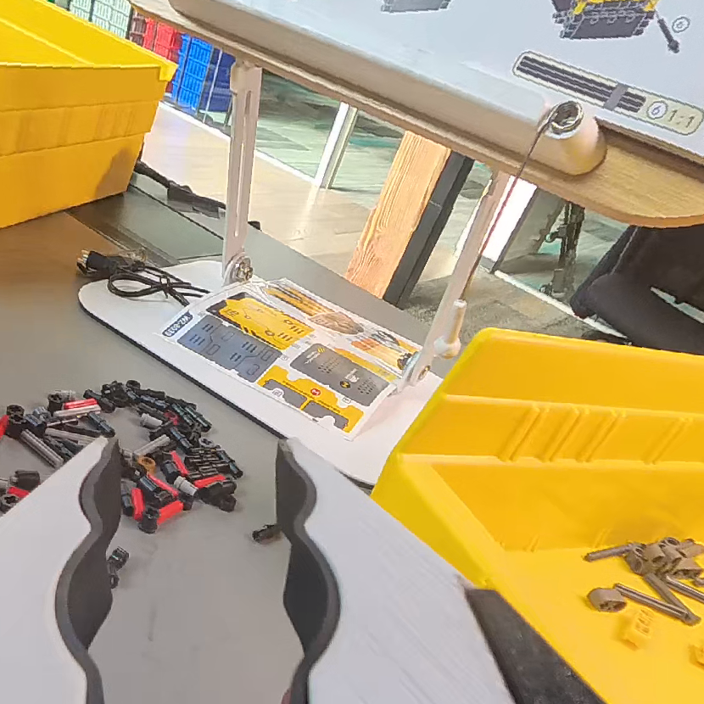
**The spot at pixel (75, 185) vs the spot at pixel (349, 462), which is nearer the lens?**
spot at pixel (349, 462)

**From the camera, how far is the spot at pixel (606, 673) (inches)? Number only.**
7.9

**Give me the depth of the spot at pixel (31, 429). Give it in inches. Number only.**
10.5

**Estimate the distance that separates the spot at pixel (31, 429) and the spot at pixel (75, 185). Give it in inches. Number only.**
11.6

